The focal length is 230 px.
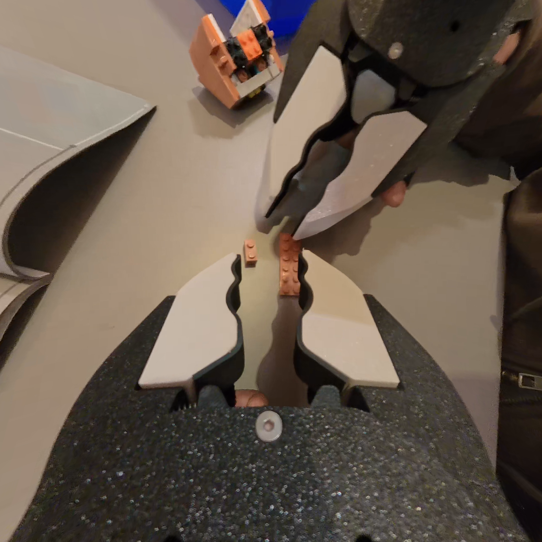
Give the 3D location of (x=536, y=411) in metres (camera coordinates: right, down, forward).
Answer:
(0.185, 0.098, 0.158)

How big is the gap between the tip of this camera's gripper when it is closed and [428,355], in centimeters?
9.6

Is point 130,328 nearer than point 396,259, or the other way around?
point 130,328

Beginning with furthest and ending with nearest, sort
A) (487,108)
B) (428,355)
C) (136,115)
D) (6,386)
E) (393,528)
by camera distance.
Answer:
(487,108), (136,115), (6,386), (428,355), (393,528)

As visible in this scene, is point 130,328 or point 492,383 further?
point 492,383

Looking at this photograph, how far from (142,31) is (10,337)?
0.272m

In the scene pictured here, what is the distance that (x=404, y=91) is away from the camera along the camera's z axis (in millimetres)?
112

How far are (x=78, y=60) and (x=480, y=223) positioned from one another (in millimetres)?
390

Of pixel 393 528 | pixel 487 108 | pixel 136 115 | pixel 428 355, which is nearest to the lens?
pixel 393 528

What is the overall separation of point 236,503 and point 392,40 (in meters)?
0.172

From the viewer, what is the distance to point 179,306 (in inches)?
3.43

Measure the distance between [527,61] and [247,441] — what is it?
0.957 ft

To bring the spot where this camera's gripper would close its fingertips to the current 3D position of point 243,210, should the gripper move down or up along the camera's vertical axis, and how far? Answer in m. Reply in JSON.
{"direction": "up", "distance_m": 0.038}

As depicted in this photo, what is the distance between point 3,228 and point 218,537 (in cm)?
14.4

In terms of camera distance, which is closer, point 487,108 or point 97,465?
point 97,465

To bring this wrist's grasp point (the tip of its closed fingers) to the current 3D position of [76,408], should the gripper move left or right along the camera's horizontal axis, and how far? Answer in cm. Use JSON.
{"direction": "left", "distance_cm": 4.8}

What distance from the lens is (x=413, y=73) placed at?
0.107 meters

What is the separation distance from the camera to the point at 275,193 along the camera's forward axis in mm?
146

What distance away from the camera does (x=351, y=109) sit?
147mm

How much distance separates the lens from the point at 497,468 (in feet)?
0.537

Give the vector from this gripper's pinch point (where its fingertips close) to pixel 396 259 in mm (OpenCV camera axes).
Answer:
(107, 0, 50)

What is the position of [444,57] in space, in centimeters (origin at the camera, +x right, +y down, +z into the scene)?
(7.8, -9.5, 10.2)

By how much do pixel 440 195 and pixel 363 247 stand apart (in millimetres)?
114

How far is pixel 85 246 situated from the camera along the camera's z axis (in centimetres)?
14.7

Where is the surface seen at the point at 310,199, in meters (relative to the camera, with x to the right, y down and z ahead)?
(0.034, -0.061, 0.194)

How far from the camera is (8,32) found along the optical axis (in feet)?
0.591

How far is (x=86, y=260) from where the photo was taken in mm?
144
